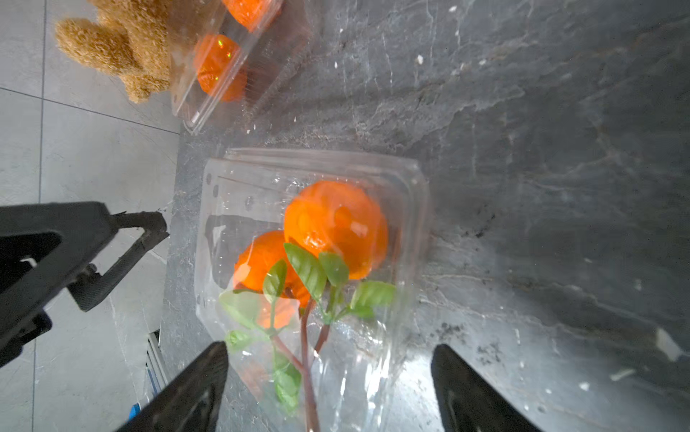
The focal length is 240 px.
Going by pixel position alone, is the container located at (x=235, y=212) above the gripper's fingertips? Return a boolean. True.
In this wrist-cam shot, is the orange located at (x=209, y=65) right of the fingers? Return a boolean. False
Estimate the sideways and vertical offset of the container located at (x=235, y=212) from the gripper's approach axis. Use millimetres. Left: 119mm; down: 38mm.
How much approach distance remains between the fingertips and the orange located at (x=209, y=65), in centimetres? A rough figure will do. ~20cm.
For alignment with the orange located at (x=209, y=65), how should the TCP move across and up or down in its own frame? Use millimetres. Left: 116mm; up: 105mm.
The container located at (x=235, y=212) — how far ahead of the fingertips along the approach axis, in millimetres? ~201mm.
